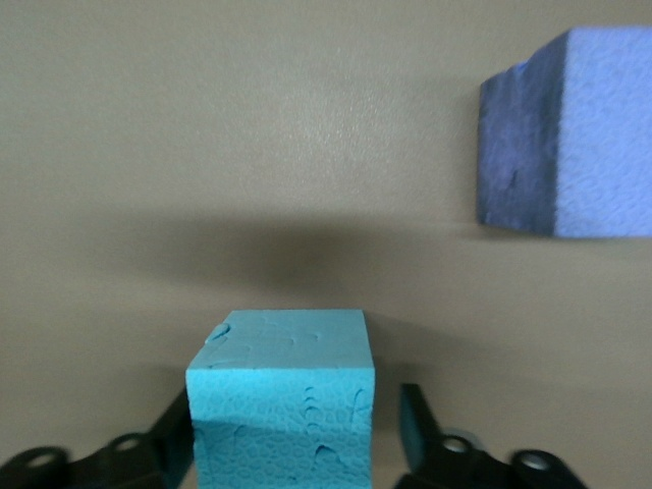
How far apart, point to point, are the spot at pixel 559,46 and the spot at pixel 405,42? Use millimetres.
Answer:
67 millimetres
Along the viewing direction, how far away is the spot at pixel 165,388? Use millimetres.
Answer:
184 millimetres
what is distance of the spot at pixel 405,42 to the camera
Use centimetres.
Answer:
16.3 centimetres
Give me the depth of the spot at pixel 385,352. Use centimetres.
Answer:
18.3 centimetres
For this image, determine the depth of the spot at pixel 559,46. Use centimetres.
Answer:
11.2 centimetres
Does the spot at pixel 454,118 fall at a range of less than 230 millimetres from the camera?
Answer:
yes
